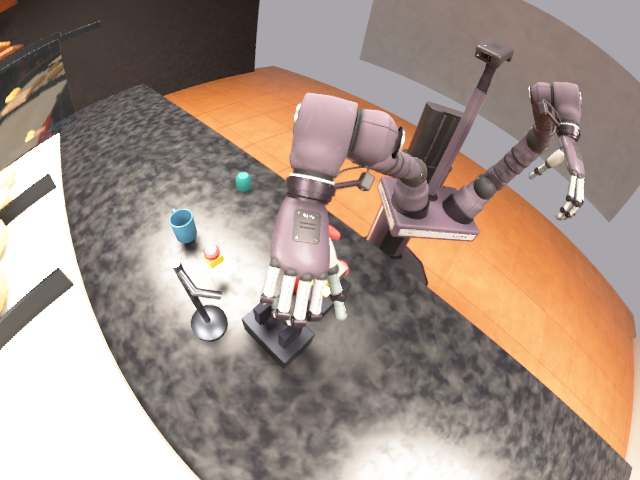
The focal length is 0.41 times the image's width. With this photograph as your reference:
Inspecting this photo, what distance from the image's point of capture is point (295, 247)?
301 mm

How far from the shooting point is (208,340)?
52.1 cm

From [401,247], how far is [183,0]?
4.80 metres

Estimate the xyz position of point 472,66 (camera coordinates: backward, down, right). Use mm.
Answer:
(-4941, -4539, 3990)

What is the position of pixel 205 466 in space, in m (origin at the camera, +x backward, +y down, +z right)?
(-0.349, 0.458, -0.231)

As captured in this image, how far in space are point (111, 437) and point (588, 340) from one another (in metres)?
3.86

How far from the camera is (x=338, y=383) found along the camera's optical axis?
0.52m

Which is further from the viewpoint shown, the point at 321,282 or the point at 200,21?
the point at 200,21

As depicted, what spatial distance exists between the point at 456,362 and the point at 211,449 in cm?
62.2

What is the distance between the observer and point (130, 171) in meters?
0.84

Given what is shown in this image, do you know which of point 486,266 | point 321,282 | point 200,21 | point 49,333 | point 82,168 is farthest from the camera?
point 200,21

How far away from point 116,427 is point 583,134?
8290mm

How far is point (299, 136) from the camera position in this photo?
292 mm

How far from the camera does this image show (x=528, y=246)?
244.2cm

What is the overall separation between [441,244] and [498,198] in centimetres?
163.8

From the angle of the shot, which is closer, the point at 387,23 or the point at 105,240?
the point at 105,240

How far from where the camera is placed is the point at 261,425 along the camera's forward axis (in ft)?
1.42

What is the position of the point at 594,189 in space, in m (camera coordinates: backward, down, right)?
(-4.028, -1.331, 7.235)

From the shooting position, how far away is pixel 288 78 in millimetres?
4493

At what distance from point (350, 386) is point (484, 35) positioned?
7.75 metres

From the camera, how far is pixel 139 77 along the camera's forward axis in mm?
2933

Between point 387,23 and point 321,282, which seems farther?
point 387,23

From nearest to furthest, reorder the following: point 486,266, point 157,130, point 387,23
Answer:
point 157,130, point 486,266, point 387,23
